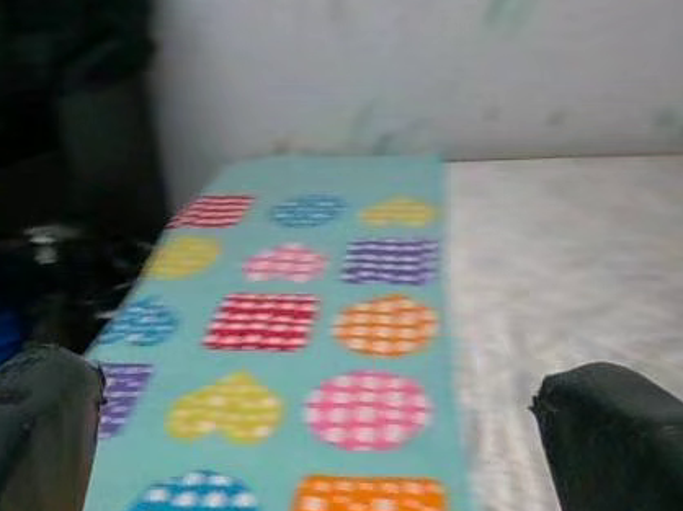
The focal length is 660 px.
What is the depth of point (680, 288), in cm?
81.7
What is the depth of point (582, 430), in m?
0.09
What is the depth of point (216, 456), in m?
0.66
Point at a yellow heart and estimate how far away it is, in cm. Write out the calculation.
Pixel: (237, 407)
Edge pixels: (177, 402), (281, 412)
Size in the image = √((281 - 177)² + (412 - 402)²) = 104 px
True size ≈ 11.9 cm
Depth = focal length · true size / size in the image = 660 · 11.9 / 104 = 75.5 cm
